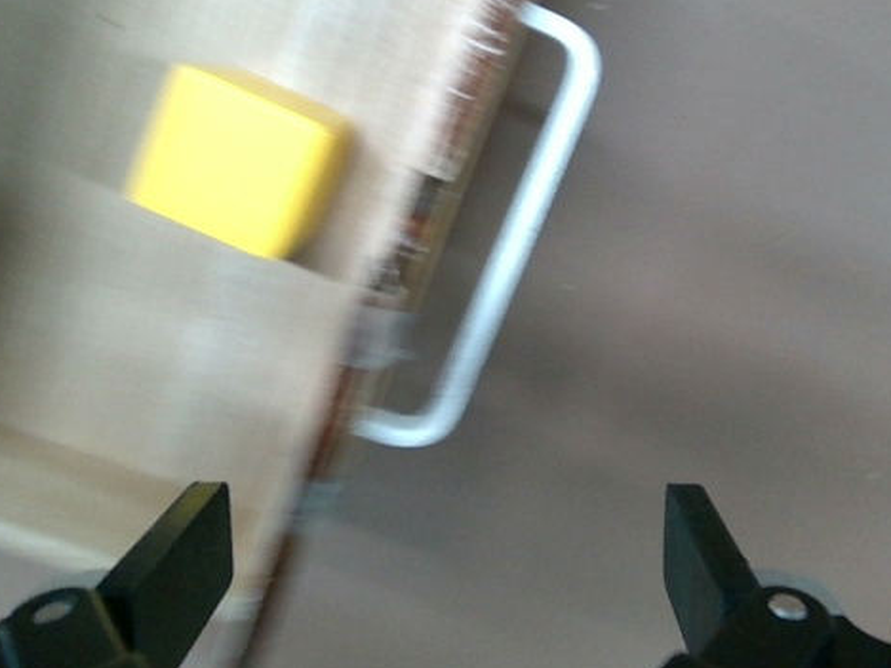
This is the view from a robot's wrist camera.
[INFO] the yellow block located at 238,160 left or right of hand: Left.
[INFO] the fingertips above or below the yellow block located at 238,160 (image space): Below.
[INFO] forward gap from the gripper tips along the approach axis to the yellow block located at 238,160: 8 cm.
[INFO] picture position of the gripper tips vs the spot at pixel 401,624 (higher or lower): Higher.
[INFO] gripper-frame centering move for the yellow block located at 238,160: 7 cm to the left and 8 cm up.
